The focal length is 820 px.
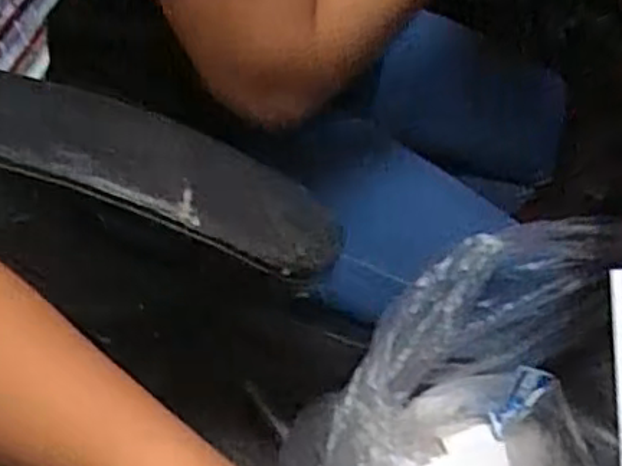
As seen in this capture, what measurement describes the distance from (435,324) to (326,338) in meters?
0.147

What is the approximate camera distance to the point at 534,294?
700 millimetres

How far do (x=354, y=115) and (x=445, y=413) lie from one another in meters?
0.300

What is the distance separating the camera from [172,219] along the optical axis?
0.502 meters

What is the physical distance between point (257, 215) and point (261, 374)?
9.68 inches

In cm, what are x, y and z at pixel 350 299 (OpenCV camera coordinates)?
(3.5, 5.9, 72.3)

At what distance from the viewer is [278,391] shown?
2.502 feet

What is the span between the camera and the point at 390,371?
1.938 ft

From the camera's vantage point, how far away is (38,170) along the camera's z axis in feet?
1.633

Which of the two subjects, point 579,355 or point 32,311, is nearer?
point 32,311

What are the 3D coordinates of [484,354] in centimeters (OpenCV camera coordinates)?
(15.6, 11.0, 74.6)

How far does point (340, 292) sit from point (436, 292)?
126 millimetres

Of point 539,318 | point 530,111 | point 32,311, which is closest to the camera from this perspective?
point 32,311

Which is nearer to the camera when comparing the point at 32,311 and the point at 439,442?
the point at 32,311

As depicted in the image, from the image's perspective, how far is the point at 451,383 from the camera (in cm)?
76.4

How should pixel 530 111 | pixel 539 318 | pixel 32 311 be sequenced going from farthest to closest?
pixel 530 111, pixel 539 318, pixel 32 311

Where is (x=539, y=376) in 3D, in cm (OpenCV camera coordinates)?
(21.1, 13.3, 76.7)

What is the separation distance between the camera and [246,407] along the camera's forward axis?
30.32 inches

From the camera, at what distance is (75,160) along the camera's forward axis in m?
0.495

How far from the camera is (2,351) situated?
0.360 meters

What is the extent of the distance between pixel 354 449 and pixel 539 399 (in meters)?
0.278

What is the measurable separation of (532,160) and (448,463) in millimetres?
396
